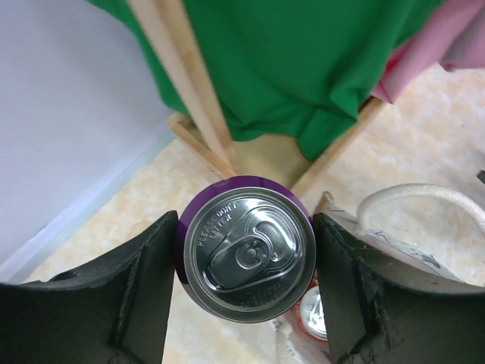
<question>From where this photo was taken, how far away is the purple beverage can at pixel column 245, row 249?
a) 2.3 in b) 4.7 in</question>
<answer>b)</answer>
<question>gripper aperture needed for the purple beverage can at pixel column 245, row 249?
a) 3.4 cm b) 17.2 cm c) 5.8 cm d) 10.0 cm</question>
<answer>c)</answer>
